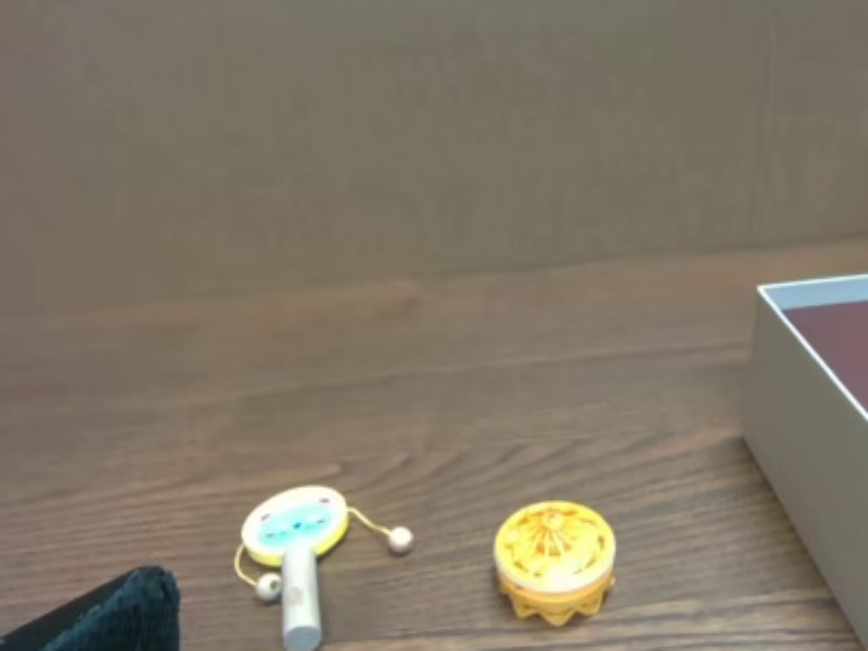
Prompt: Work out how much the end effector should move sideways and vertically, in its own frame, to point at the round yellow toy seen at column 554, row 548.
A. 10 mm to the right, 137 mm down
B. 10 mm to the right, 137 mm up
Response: A. 10 mm to the right, 137 mm down

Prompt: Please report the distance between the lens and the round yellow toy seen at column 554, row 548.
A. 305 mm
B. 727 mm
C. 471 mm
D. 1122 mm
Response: A. 305 mm

